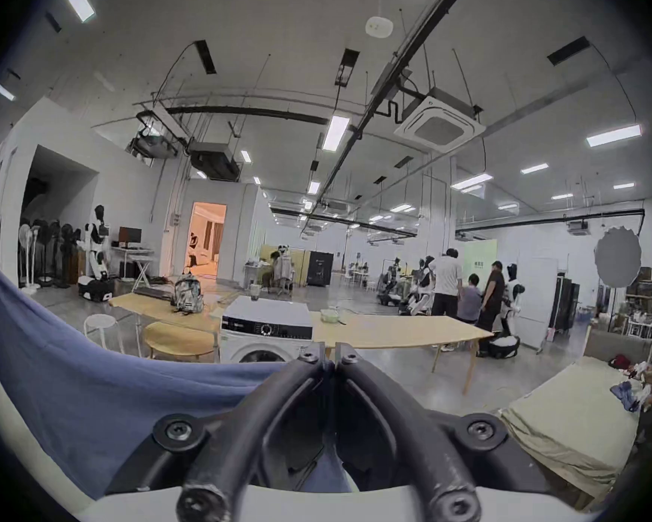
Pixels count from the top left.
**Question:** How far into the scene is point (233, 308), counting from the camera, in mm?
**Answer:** 1370

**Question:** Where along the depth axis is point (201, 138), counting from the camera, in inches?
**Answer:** 195.5

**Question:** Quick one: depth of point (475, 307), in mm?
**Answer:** 2903

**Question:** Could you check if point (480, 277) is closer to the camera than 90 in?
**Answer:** No.

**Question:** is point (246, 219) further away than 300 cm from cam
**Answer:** Yes.

